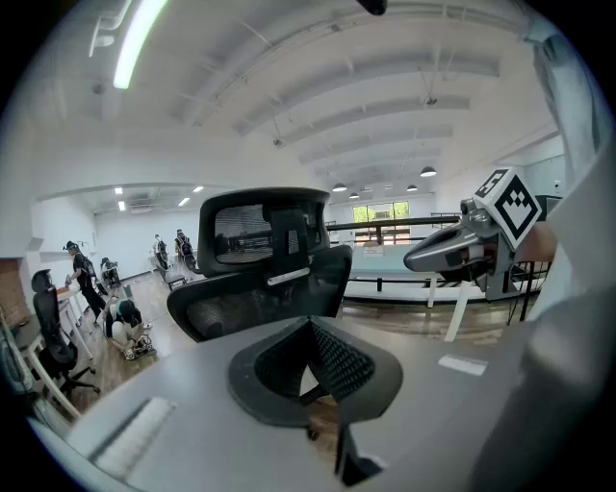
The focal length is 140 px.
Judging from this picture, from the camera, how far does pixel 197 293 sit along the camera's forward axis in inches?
8.84

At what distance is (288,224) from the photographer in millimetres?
245

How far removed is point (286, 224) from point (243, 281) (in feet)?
0.440

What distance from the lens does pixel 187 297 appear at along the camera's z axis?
21.7cm

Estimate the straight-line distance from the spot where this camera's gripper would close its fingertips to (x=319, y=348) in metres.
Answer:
0.028

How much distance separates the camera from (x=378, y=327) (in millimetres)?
1301

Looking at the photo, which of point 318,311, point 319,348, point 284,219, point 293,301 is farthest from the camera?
point 318,311

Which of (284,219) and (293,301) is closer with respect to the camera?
(284,219)

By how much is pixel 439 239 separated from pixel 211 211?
1.285ft

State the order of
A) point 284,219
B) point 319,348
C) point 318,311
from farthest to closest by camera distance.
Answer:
point 318,311 → point 284,219 → point 319,348

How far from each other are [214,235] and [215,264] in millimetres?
58

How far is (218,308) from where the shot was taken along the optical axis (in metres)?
0.255

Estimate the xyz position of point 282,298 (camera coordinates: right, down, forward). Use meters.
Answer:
(-0.060, 0.123, 0.326)

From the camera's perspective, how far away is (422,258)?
0.563 ft

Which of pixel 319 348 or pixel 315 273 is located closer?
pixel 319 348

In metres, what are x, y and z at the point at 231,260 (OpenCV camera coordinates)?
(-0.154, 0.030, 0.271)

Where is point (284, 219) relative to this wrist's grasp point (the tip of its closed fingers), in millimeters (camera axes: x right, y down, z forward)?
(-48, -98, 131)

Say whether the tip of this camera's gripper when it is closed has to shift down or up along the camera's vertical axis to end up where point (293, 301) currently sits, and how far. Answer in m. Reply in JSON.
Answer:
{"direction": "down", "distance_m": 0.085}

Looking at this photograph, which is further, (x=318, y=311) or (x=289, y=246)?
(x=318, y=311)

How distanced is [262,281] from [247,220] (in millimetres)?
120

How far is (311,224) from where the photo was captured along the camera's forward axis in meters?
0.364

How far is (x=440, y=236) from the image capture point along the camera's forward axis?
188 mm

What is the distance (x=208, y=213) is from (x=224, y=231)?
4.5 cm

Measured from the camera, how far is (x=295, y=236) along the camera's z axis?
10.02 inches

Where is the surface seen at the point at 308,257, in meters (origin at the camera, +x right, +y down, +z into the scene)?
(0.001, 0.022, 0.285)

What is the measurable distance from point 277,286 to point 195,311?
0.181m
